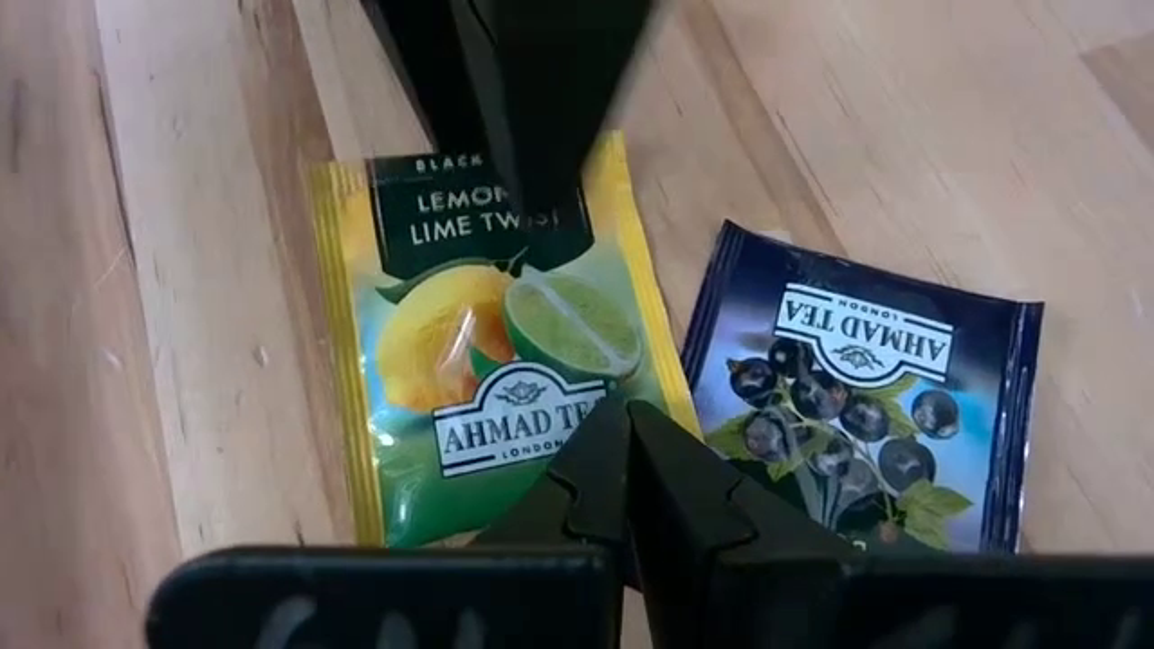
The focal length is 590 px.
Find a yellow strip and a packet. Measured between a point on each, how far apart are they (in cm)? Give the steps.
Yellow strip: at (338, 182), depth ≈ 10.8 cm
Packet: at (498, 318), depth ≈ 10.3 cm
Offset across the image ≈ 4.0 cm
Depth offset = 10.8 - 10.3 = 0.5 cm
Distance = √(offset across the image² + depth offset²) = √(4.0² + 0.5²) = 4.0 cm
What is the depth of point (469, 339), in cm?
10.2
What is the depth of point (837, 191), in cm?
11.2
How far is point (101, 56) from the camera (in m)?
0.112
